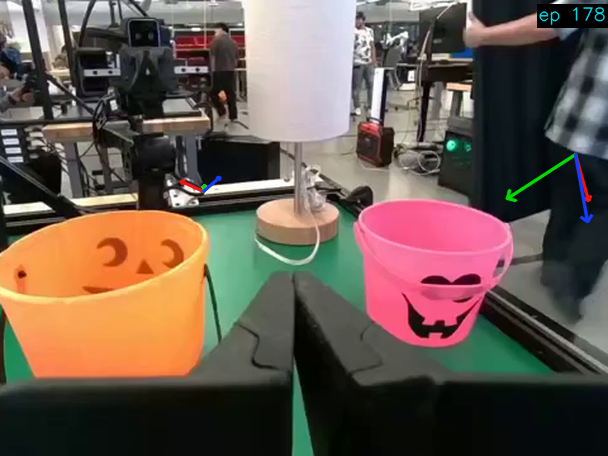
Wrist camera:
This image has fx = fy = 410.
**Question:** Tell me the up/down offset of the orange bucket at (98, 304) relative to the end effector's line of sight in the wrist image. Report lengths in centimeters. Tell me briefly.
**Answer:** Moving 9.2 centimetres down aligns it.

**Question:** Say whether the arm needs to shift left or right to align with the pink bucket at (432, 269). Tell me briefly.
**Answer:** Right!

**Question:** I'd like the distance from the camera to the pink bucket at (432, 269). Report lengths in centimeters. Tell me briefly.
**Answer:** About 37.5 centimetres.

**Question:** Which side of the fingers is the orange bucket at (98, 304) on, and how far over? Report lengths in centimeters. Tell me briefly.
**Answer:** 11.2 centimetres left.

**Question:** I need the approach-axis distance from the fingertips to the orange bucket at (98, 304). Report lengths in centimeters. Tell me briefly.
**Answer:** I'd say 14.7 centimetres.

